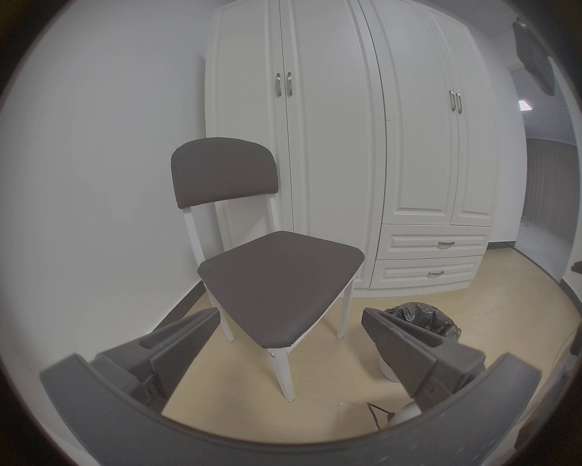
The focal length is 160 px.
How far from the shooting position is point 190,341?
61mm

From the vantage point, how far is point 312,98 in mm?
501

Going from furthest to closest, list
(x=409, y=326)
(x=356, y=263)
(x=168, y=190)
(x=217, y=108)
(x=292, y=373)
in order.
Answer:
(x=168, y=190) > (x=217, y=108) > (x=292, y=373) > (x=356, y=263) > (x=409, y=326)

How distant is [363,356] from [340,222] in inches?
22.81

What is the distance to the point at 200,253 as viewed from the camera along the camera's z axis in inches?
17.57

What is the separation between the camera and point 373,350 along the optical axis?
1.691 feet

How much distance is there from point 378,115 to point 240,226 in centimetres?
78.5

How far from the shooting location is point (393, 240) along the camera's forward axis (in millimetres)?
654

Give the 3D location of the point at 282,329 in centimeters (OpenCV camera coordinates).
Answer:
(-1.2, 15.2, 22.5)

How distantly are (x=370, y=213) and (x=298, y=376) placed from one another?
0.715 m

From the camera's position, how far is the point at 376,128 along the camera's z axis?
1.647ft

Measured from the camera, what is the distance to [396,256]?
680 millimetres

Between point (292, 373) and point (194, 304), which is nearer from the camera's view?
point (292, 373)

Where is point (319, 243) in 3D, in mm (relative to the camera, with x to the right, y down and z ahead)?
(96, 33, 516)

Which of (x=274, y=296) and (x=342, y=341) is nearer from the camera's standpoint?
(x=274, y=296)

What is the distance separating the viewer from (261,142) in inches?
23.57

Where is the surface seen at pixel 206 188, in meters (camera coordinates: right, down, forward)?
(-0.245, -0.129, 0.414)

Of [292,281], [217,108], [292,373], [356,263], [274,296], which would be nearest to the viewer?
[274,296]

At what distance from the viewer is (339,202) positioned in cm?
64.0

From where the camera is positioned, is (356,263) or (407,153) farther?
(407,153)

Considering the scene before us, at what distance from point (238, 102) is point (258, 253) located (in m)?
0.647

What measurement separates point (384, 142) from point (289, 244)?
0.551 meters

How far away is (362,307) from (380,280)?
0.577ft
